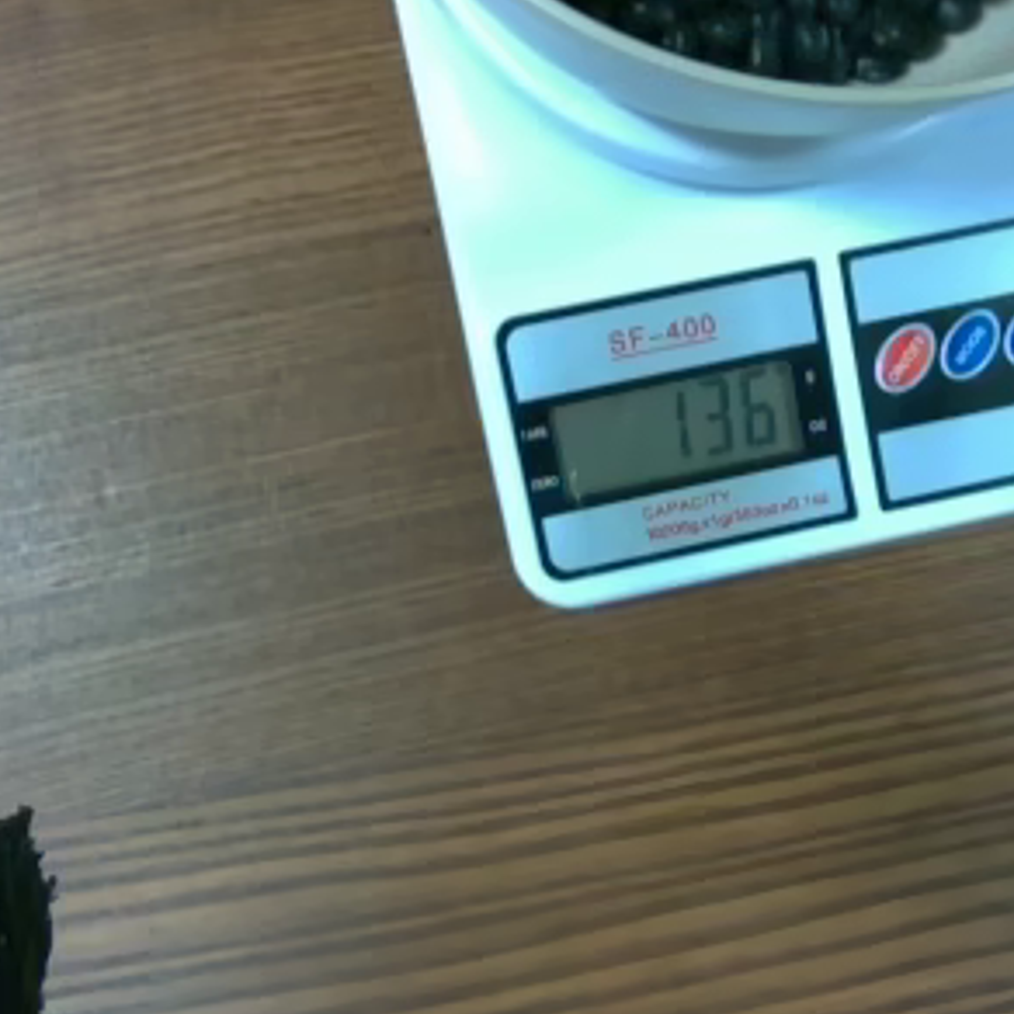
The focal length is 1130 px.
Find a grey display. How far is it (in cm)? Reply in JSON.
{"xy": [675, 432], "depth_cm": 23.6}
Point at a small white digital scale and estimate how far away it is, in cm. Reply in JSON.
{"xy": [845, 362], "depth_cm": 23.7}
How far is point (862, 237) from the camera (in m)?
0.234
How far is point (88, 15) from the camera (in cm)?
24.7
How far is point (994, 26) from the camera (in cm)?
20.8
